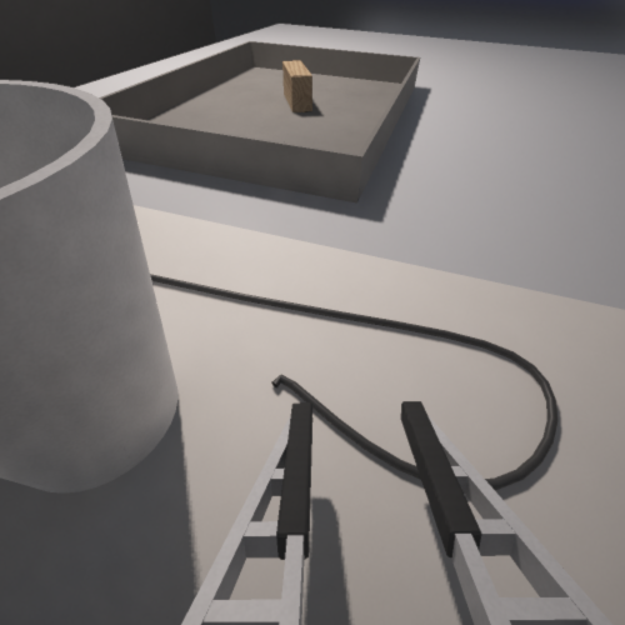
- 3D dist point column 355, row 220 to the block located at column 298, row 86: 20 cm
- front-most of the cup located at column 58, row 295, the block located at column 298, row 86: the cup
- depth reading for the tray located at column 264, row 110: 35 cm
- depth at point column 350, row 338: 15 cm
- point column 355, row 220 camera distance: 22 cm
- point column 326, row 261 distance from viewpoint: 19 cm
